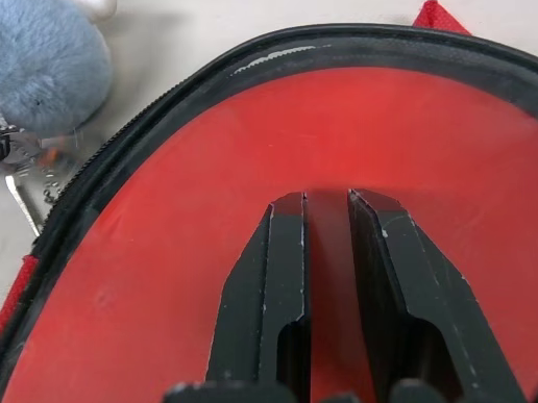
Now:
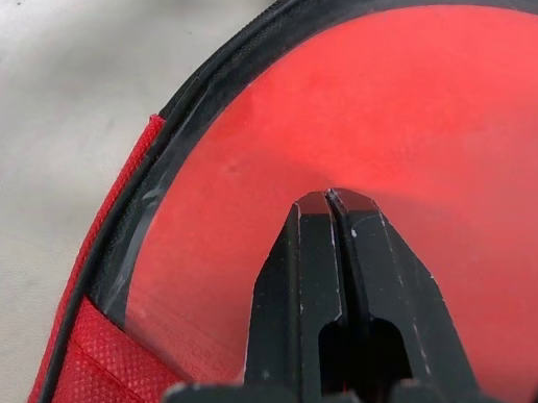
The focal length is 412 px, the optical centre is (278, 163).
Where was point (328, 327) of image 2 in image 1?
on the gripper
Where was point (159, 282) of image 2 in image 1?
out of view
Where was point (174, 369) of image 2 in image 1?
out of view
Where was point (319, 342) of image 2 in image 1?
on the gripper
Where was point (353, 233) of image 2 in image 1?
on the gripper
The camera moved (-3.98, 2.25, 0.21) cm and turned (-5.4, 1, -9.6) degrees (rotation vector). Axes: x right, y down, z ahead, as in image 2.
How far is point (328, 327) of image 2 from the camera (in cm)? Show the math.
Same point in image 1: it moves with the camera, so can't triangulate
Depth by eye ≈ 6.0 cm
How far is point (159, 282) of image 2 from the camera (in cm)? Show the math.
Same point in image 1: out of view, so can't triangulate
Depth by eye ≈ 9.9 cm
